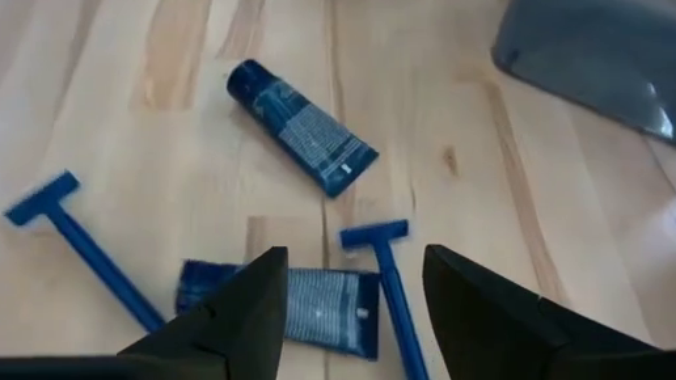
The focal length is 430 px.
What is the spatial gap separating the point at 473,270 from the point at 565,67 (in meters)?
0.260

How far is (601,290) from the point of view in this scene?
0.243 meters

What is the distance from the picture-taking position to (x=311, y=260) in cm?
23.9

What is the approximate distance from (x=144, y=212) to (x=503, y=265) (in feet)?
0.689

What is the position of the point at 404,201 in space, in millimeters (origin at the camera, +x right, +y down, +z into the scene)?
(40, 7, 262)

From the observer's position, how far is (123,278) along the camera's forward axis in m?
0.215

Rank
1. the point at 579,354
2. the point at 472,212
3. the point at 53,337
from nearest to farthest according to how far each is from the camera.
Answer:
the point at 579,354
the point at 53,337
the point at 472,212

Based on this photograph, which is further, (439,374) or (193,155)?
(193,155)

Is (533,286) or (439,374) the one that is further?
(533,286)

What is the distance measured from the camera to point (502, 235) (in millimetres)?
256

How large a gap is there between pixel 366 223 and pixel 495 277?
0.168 meters

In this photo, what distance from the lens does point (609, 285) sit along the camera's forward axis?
24.5cm

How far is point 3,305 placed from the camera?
21.3cm

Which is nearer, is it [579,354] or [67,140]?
[579,354]

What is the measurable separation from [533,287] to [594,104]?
150 mm

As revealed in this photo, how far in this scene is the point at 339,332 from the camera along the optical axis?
8.32 inches

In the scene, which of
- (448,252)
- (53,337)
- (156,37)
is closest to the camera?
(448,252)

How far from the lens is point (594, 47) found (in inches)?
10.72

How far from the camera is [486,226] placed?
0.847 ft

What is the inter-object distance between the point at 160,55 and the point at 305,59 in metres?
0.107

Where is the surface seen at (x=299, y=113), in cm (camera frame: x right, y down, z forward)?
(-2.5, -4.8, 26.9)

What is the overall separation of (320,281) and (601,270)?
6.46 inches

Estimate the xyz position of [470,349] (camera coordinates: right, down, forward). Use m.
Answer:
(0.025, 0.030, 0.082)
